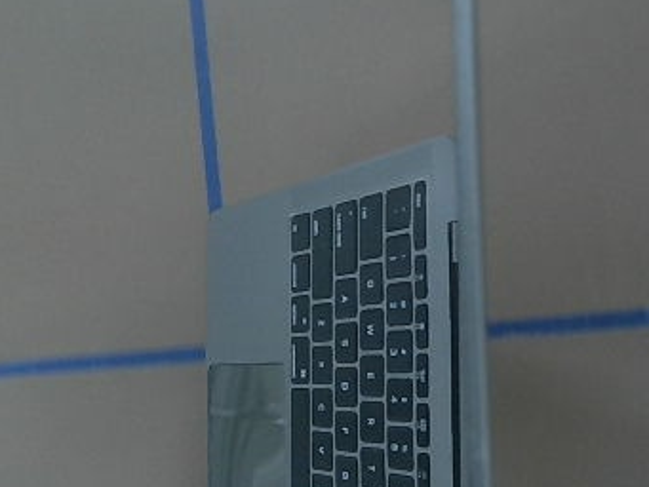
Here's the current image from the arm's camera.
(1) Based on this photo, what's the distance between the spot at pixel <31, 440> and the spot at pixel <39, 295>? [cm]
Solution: 10.0
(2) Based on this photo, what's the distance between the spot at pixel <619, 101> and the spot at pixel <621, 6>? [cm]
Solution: 5.2
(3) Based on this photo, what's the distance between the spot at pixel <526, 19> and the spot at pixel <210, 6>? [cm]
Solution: 20.6
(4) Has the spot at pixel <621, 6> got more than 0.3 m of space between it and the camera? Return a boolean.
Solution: True
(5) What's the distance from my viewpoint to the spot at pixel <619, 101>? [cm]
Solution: 48.2
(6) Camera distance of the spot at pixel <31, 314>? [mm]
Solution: 635
